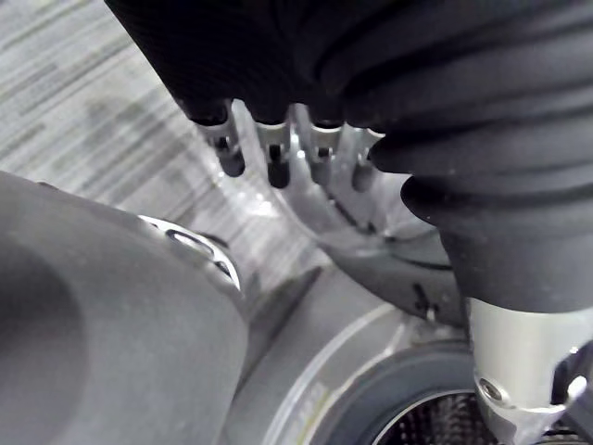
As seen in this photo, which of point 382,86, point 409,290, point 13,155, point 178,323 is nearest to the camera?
point 382,86

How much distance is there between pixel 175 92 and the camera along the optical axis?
3.59 inches

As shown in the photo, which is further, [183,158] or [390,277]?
[183,158]

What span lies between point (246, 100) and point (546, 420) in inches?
6.77

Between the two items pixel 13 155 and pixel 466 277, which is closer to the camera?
pixel 466 277

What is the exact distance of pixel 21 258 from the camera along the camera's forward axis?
0.310ft

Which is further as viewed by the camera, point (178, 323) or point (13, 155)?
point (13, 155)

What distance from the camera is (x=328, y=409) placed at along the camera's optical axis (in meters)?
0.381

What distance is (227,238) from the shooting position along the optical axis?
1.980 feet

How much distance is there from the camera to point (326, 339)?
46.4cm

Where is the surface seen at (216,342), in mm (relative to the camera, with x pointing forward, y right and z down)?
(145, -45, 58)

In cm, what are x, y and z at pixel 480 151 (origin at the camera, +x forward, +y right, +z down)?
(5.2, 3.2, -1.5)

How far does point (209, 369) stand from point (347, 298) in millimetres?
380

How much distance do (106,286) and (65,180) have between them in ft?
1.748

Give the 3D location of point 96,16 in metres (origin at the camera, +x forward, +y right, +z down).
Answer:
(0.548, -0.408, -0.422)

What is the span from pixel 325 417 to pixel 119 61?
28.66 inches

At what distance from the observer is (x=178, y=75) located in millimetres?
83

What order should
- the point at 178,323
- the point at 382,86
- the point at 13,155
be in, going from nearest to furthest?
the point at 382,86
the point at 178,323
the point at 13,155

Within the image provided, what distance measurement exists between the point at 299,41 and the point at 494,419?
16.3 cm

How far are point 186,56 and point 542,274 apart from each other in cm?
10.1

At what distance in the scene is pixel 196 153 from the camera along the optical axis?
23.49 inches

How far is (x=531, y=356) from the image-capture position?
3.13 inches

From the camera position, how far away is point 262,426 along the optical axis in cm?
44.3
